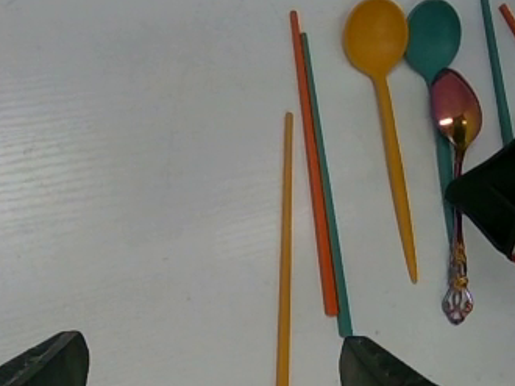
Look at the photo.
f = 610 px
Q1. whats the distance to the orange chopstick seen at column 330, row 294 from the gripper fingers
A1. approx 22.3 cm

Q2. remaining fingertip advance to the yellow spoon seen at column 375, row 36?
A2. Looks like 26.9 cm.

Q3. Distance, please: fingertips to the teal spoon seen at column 434, row 21.
A3. Something like 31.7 cm.

Q4. Left or right of the claw is the yellow spoon seen at column 375, row 36?
A4. That's right.

